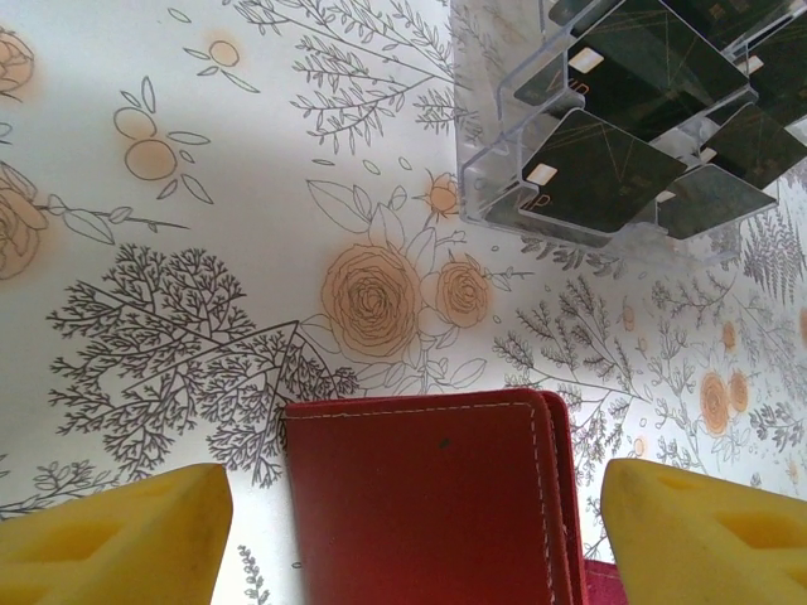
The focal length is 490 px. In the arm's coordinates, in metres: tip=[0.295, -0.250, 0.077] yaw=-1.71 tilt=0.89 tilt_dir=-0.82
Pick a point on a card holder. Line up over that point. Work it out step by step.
Card holder: pixel (423, 504)
Going straight down, the gripper lands at: (298, 459)
Error right in the image ≈ 0.015 m
Error up in the image ≈ -0.009 m
Image right, in the arm's axes = (cos(yaw), sin(yaw)) = (cos(-1.71), sin(-1.71)) = (-0.139, -0.990)
Image up, in the arm's axes = (-sin(yaw), cos(yaw)) = (0.990, -0.139)
Move = error right × image right + error up × image up = 0.015 × (-0.139, -0.990) + (-0.009) × (0.990, -0.139) = (-0.011, -0.014) m
Goal = tip + move = (0.295, -0.250) + (-0.011, -0.014) = (0.284, -0.264) m
Length of the move = √((-0.011)² + (-0.014)²) = 0.018 m
Lined up already (within 0.02 m)? 0.018 < 0.02, so yes
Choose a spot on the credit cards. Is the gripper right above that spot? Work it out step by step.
Credit cards: pixel (592, 170)
Going straight down, the gripper lands at: (298, 459)
Error right in the image ≈ 0.108 m
Error up in the image ≈ 0.105 m
Image right, in the arm's axes = (cos(yaw), sin(yaw)) = (cos(-1.71), sin(-1.71)) = (-0.139, -0.990)
Image up, in the arm's axes = (-sin(yaw), cos(yaw)) = (0.990, -0.139)
Move = error right × image right + error up × image up = 0.108 × (-0.139, -0.990) + 0.105 × (0.990, -0.139) = (0.089, -0.122) m
Goal = tip + move = (0.295, -0.250) + (0.089, -0.122) = (0.384, -0.372) m
Length of the move = √(0.089² + (-0.122)²) = 0.151 m
Lined up (within 0.02 m)? 0.151 ≥ 0.02, so no
